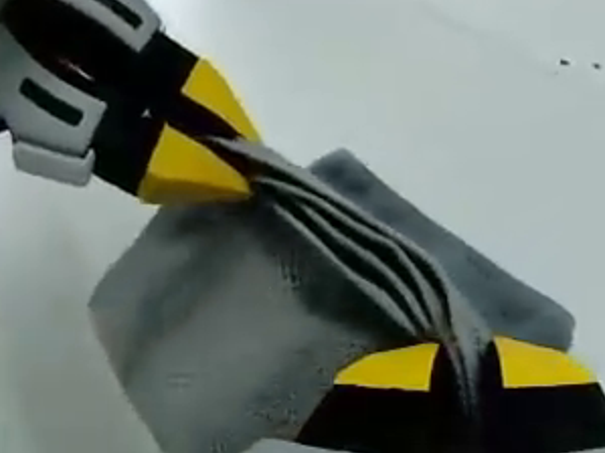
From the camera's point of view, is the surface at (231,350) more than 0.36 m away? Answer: no
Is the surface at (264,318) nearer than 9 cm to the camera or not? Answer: no
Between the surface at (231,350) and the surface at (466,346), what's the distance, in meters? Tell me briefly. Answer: A string stretched from the surface at (231,350) to the surface at (466,346) would measure 0.101 m.
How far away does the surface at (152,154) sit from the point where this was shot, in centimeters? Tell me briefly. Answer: The range from the camera to the surface at (152,154) is 14.7 cm.
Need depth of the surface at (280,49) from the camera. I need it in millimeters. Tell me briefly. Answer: From the lens, the surface at (280,49) is about 393 mm away.
